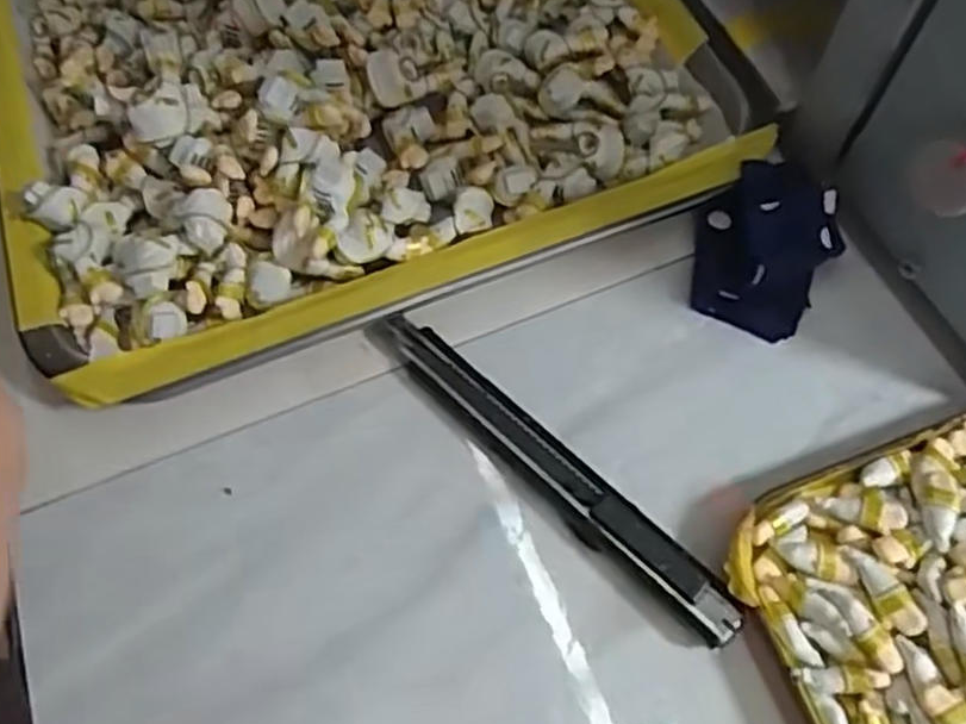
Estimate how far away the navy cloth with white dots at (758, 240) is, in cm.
28.3
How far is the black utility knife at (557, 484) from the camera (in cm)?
25.5
